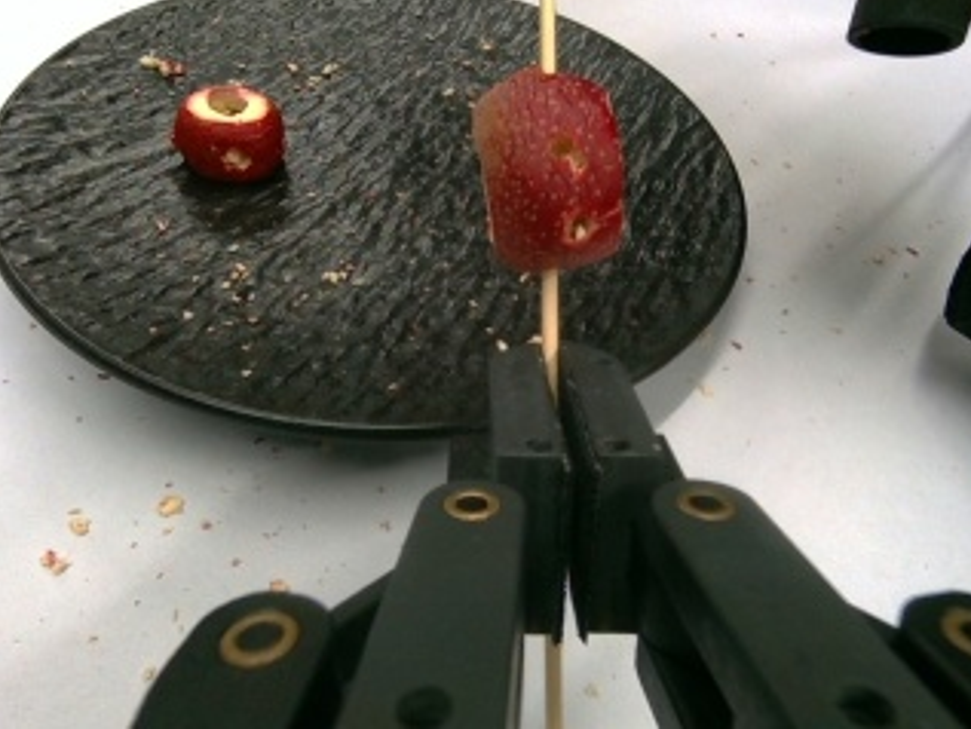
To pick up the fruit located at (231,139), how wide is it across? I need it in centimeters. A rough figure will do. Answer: It's about 3 cm across.
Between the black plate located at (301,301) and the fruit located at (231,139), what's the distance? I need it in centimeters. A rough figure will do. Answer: It's about 5 cm.
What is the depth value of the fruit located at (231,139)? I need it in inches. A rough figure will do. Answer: Roughly 7 in from the viewpoint.
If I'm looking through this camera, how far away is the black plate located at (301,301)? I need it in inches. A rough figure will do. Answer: About 6 in.
